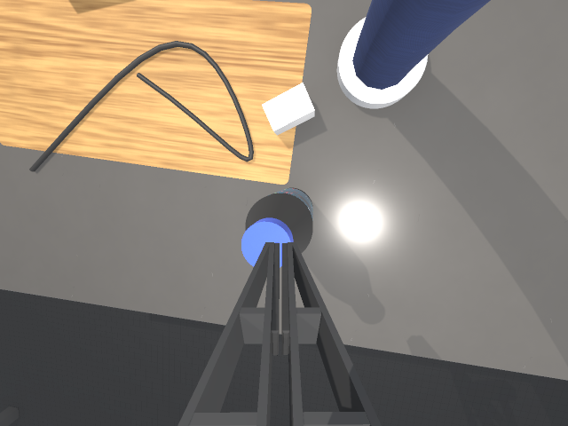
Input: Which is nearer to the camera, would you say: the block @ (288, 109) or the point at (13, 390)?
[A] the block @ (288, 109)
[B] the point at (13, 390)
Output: A
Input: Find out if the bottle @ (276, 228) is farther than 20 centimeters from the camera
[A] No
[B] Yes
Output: A
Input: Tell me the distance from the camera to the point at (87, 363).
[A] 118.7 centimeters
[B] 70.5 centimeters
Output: A
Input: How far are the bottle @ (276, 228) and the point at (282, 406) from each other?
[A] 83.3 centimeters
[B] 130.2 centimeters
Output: B
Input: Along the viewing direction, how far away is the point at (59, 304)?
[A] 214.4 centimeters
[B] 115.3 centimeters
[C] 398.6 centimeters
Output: B
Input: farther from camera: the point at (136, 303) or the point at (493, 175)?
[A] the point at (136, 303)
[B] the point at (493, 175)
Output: A
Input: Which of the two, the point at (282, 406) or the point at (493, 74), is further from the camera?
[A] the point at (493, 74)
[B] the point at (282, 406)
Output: B
